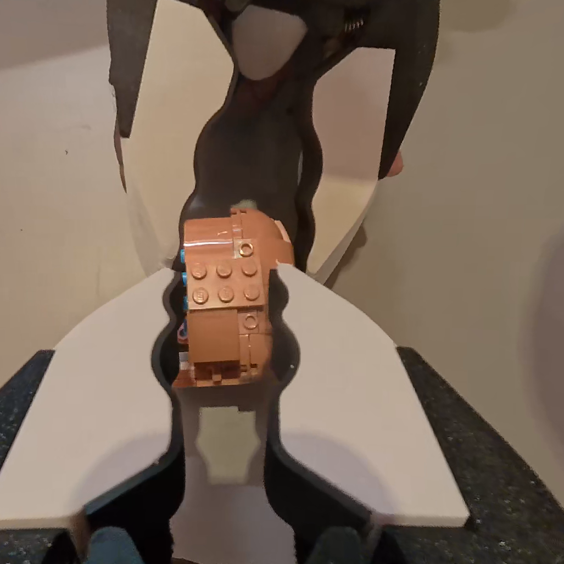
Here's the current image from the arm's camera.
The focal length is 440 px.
(1) So how far away from us is pixel (226, 438) in this picture (inches)?
Solution: approx. 7.5 inches
(2) How much distance separates the camera from pixel (178, 446) (inches)?
Solution: approx. 2.8 inches
(3) Depth-wise, pixel (81, 239) or pixel (160, 129): which comes first?
Solution: pixel (160, 129)
(4) What's the depth of pixel (350, 470) in this frame (inches)?
Solution: approx. 2.7 inches
(5) Pixel (398, 277) vs pixel (401, 382): how much deeper into the scene is the first (inches)?
Solution: approx. 5.5 inches
(6) Tell me how far it is between pixel (401, 382) and pixel (350, 470). Measure in inches.
Solution: approx. 1.0 inches
